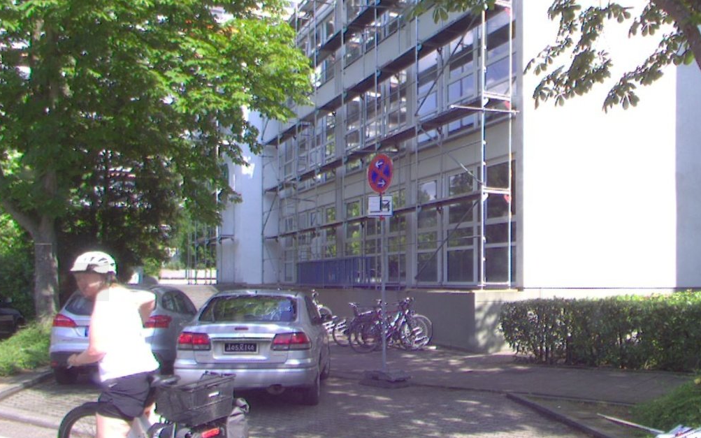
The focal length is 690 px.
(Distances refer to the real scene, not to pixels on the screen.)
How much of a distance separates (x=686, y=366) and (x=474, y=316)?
15.9ft

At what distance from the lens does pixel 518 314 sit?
39.9 feet

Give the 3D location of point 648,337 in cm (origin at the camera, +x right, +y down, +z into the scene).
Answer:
(484, 184, 1051)

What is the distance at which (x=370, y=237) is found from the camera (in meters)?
22.8

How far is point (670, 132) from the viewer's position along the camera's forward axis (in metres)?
16.7

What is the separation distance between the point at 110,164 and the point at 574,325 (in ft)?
43.8

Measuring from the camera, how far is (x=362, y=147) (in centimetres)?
2372

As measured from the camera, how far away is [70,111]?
16.3m

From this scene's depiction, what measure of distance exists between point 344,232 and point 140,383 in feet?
58.8

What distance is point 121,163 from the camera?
1980 cm

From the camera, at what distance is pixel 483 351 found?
14.2 m

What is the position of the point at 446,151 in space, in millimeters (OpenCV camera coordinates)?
(2285, -1525, 16203)

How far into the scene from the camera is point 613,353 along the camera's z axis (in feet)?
35.8

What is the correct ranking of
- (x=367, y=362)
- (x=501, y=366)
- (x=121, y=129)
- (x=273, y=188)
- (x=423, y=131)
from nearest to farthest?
(x=501, y=366)
(x=367, y=362)
(x=121, y=129)
(x=423, y=131)
(x=273, y=188)

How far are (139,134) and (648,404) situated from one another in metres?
13.2

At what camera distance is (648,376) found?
1025cm

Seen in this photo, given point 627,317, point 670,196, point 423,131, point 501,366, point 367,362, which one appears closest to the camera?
point 627,317

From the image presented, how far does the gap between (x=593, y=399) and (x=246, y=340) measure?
4.45 m

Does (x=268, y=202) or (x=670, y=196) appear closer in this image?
(x=670, y=196)

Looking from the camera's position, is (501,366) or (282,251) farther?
(282,251)

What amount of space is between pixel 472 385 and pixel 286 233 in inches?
763

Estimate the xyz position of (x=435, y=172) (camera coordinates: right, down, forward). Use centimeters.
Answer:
(234, -120, 1858)

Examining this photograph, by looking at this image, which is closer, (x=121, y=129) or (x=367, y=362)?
(x=367, y=362)
